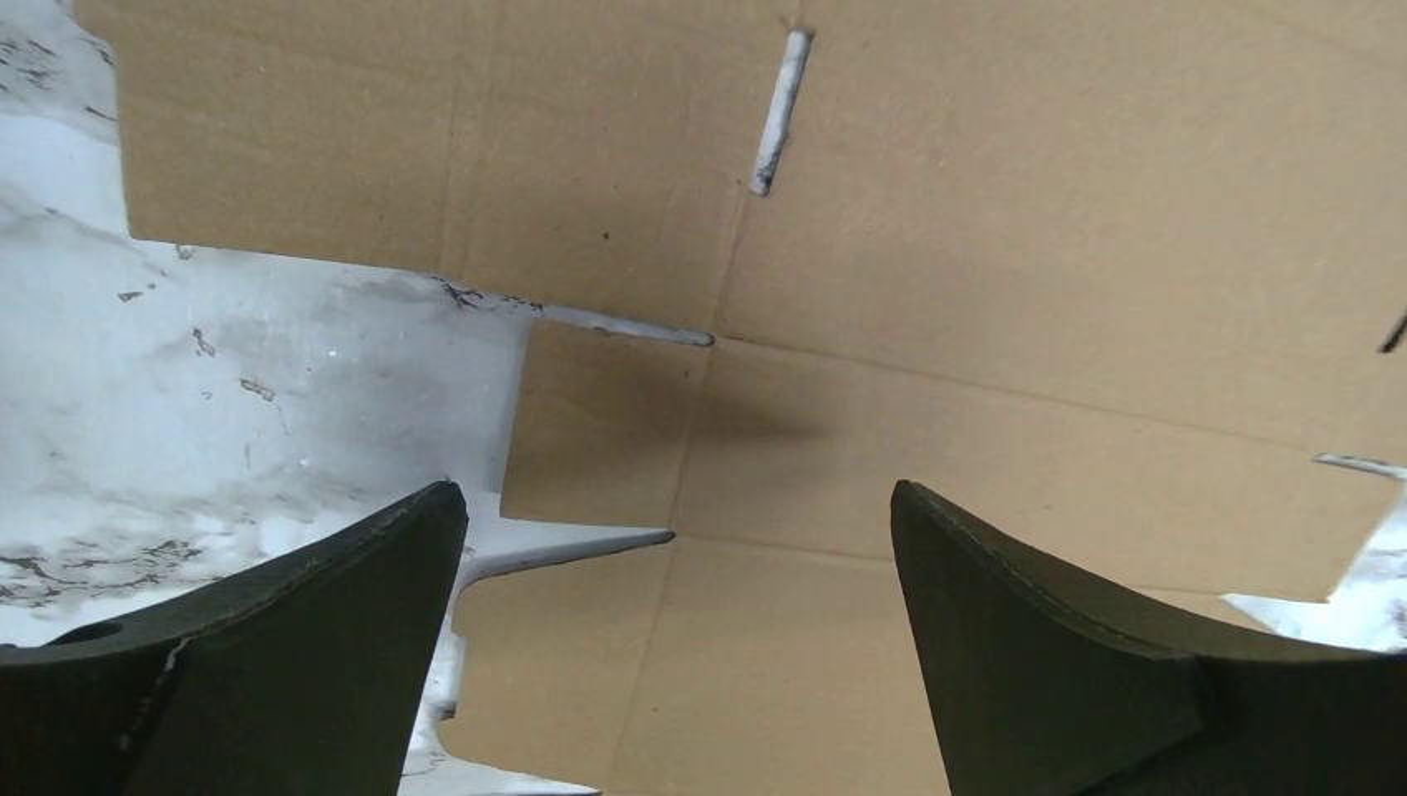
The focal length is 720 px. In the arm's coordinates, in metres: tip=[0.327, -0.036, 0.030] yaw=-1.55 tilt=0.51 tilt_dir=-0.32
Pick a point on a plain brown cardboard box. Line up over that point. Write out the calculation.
Plain brown cardboard box: at (1047, 299)
Spot straight below the gripper: (663, 460)
Error right in the picture ≈ 0.091 m
Error up in the picture ≈ 0.034 m
Picture right, in the arm's axes = (cos(yaw), sin(yaw)) = (cos(-1.55), sin(-1.55)) = (0.021, -1.000)
Picture up, in the arm's axes = (-sin(yaw), cos(yaw)) = (1.000, 0.021)
Move = error right × picture right + error up × picture up = 0.091 × (0.021, -1.000) + 0.034 × (1.000, 0.021) = (0.036, -0.090) m
New position = tip + move = (0.327, -0.036) + (0.036, -0.090) = (0.363, -0.126) m
Length of the move = √(0.036² + (-0.090)²) = 0.097 m
Lined up to begin with (within 0.02 m)? 0.097 ≥ 0.02, so no
